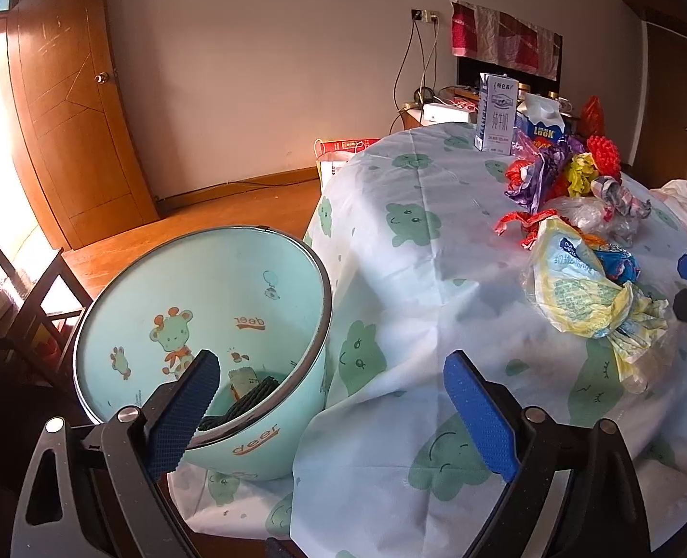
The z-distance from the camera to the polished orange-brown wooden floor near (235, 207) is 1.58 metres.
The distance from the plain beige wall near (259, 53) to the polished orange-brown wooden floor near (235, 207) is 0.90 metres.
The camera sees the plain beige wall near (259, 53) at a depth of 1.20 metres.
The distance from the camera to point (526, 371) is 0.14 metres.
Point (101, 109) lies at roughly 1.00 metres from the camera.
Of the two, point (127, 346) and point (502, 49), the farther is point (502, 49).
The distance from the camera to point (184, 213) is 1.59 metres.
